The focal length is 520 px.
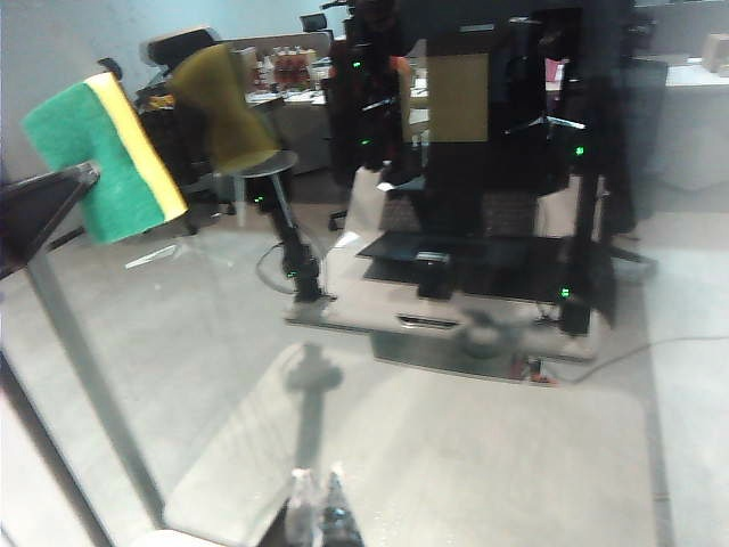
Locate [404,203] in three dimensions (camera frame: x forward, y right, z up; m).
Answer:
(1.570, 0.103, 0.207)

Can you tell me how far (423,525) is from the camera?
0.766 meters

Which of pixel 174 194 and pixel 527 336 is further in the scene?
pixel 527 336

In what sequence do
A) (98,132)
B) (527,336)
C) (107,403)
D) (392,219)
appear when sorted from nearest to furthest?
(98,132)
(107,403)
(527,336)
(392,219)

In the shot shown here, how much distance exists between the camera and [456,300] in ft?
4.026

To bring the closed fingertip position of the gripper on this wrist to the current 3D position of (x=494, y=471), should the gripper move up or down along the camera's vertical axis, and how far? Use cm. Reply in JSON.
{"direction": "down", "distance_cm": 28.5}

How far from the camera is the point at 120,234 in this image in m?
0.372

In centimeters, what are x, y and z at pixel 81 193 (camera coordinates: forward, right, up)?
(36.2, -20.1, 5.5)

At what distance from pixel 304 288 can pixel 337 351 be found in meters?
0.200

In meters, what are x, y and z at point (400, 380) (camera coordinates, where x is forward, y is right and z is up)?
(1.051, 0.060, -0.220)

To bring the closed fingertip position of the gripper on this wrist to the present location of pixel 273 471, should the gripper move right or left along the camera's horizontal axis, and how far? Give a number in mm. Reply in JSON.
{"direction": "left", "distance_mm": 156}

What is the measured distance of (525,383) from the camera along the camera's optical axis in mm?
1009

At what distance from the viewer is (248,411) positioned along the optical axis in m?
1.016

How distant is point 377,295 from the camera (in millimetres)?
1279

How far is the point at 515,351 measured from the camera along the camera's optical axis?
107.7 cm

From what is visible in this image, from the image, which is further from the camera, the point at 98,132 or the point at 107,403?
the point at 107,403

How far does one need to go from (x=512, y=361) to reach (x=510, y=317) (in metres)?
0.119

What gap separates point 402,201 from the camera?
5.166ft

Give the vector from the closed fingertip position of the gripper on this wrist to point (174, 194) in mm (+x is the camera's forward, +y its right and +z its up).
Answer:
(278, -132, 93)

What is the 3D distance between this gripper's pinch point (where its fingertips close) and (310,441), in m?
0.885

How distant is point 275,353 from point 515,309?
0.553 metres

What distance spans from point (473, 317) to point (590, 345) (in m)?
0.246

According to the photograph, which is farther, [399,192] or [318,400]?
[399,192]

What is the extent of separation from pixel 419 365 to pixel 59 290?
674 mm

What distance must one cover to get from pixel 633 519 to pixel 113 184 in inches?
31.31

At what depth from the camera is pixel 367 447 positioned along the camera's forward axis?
0.908m

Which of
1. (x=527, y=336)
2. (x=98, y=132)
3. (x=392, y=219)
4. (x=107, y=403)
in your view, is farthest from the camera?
(x=392, y=219)
